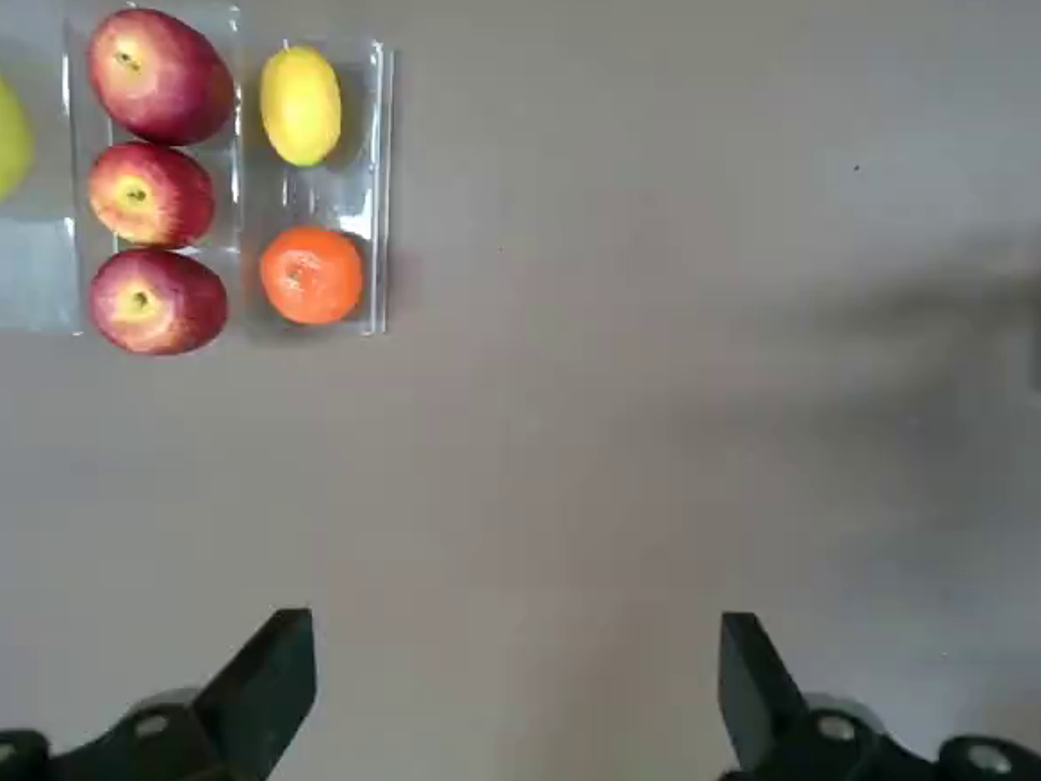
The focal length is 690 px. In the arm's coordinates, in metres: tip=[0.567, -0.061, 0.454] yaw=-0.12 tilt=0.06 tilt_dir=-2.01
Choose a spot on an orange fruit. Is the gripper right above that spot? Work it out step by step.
Orange fruit: pixel (314, 275)
Going straight down, the gripper lands at: (566, 364)
Offset right in the image ≈ -0.183 m
Offset up in the image ≈ 0.076 m
Image right, in the arm's axes = (cos(yaw), sin(yaw)) = (cos(-0.12), sin(-0.12)) = (0.993, -0.120)
Image up, in the arm's axes = (-sin(yaw), cos(yaw)) = (0.120, 0.993)
Move = offset right · image right + offset up · image up = -0.183 · (0.993, -0.120) + 0.076 · (0.120, 0.993) = (-0.173, 0.097) m
Goal = tip + move = (0.567, -0.061) + (-0.173, 0.097) = (0.394, 0.036) m
Length of the move = √((-0.173)² + 0.097²) = 0.198 m
Lined up (within 0.02 m)? 0.198 ≥ 0.02, so no
